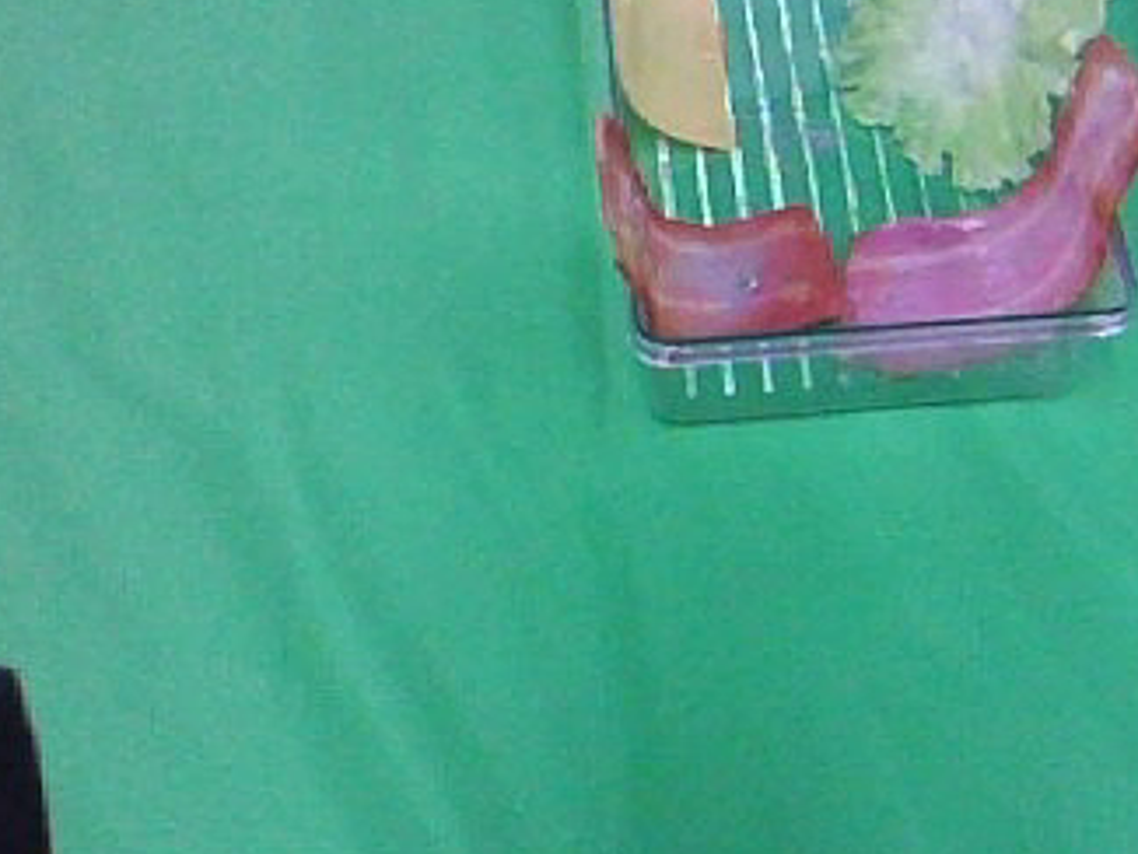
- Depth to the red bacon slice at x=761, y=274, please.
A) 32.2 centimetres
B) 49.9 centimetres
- B) 49.9 centimetres
